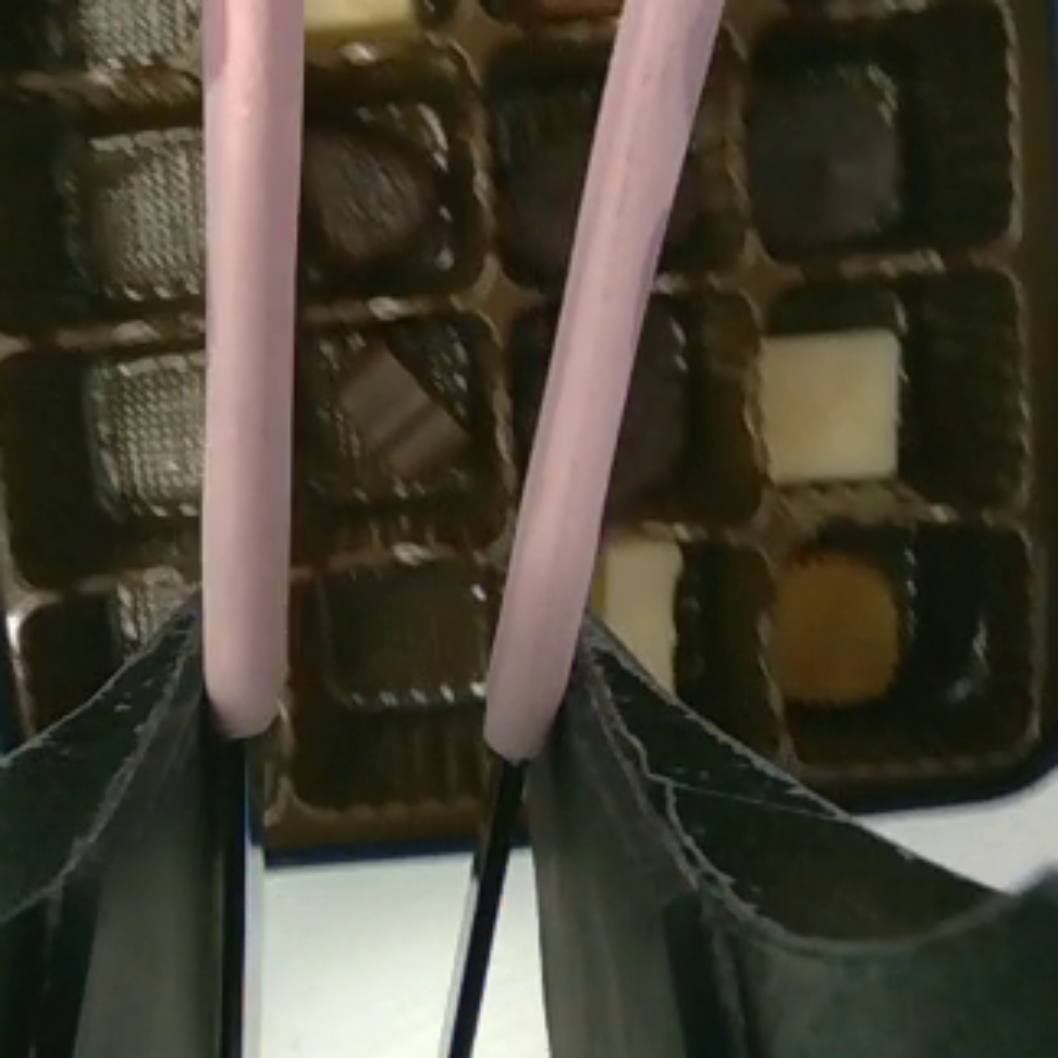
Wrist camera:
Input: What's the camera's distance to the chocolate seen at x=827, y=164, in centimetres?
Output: about 24.2 cm
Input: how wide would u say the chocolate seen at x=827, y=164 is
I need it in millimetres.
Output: about 27 mm
